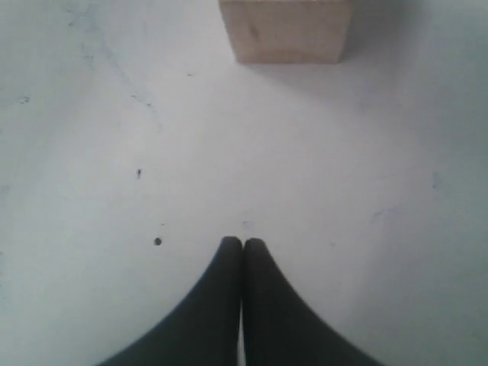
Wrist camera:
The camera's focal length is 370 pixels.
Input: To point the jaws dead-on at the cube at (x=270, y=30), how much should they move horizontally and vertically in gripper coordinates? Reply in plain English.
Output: The alignment correction needed for the cube at (x=270, y=30) in the gripper's own frame is 0.016 m to the right and 0.070 m up.
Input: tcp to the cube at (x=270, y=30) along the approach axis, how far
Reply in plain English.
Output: The remaining forward travel before the fingers are even with the cube at (x=270, y=30) is 0.109 m.
